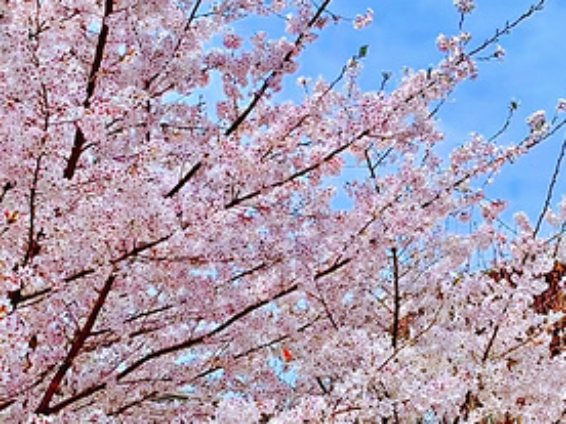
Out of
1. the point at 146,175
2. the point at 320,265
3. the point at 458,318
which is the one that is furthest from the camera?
the point at 458,318

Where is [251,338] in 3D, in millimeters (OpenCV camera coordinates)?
(-159, 685, 4813)

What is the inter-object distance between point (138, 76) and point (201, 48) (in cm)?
42

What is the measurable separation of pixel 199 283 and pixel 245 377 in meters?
0.83

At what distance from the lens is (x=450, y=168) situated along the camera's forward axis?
507cm

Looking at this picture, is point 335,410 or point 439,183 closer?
point 335,410

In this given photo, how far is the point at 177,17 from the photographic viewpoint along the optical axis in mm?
4367

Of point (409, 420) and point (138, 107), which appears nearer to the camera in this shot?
point (138, 107)

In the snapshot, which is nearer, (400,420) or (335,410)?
(335,410)

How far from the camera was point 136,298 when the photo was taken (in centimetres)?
475

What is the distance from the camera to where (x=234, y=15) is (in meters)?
4.74

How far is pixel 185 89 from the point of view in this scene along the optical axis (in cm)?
462

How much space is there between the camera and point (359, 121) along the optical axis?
4.45 meters

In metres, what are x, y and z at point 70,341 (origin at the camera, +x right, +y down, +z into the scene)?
(-0.98, 0.60, 4.31)

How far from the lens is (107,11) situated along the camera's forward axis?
404 centimetres

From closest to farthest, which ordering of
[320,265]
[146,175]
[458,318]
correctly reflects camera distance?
[146,175], [320,265], [458,318]

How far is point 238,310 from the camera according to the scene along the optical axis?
4611mm

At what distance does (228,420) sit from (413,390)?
0.98m

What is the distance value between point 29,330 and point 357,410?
1491mm

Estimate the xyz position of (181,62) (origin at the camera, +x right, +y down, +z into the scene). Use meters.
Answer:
(-0.51, -0.77, 4.48)

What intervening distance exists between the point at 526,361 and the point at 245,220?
210 cm

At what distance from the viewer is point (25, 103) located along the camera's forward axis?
3.73 m

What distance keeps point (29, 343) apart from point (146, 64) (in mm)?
1448
